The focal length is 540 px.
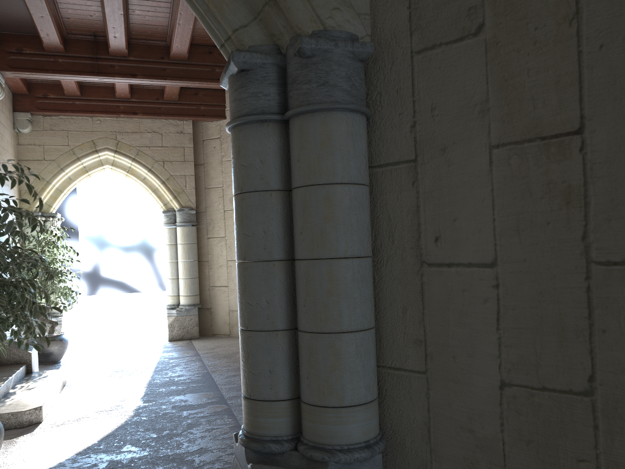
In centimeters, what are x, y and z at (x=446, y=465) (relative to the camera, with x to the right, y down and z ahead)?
(42, 64, 169)

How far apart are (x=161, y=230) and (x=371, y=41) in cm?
762

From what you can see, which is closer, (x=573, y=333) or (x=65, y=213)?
(x=573, y=333)

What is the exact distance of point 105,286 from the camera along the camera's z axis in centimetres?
868

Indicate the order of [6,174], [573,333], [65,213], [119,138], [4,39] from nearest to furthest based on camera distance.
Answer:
1. [573,333]
2. [6,174]
3. [4,39]
4. [119,138]
5. [65,213]

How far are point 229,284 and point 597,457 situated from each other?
20.4ft

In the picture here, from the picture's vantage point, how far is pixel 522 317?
1506 millimetres

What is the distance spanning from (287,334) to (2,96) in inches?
194

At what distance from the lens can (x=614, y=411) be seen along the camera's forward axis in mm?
1351

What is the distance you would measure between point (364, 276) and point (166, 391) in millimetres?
3195

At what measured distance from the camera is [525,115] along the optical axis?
4.85 ft

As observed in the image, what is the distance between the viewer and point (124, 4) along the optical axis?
14.4 feet

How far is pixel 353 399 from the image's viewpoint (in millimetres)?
1691

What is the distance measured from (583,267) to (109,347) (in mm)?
6495

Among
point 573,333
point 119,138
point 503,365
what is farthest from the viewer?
point 119,138

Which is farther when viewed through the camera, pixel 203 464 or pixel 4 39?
pixel 4 39

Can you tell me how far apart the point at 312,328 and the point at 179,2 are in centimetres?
369

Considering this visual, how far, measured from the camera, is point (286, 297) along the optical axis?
5.90 feet

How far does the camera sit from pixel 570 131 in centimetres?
140

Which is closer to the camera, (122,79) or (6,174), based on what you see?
(6,174)

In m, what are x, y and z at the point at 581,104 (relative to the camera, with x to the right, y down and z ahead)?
(0.69, -0.40, 1.38)

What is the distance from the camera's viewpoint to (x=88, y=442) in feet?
10.7

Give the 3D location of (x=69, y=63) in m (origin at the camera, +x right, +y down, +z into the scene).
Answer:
(-2.39, -1.93, 5.33)
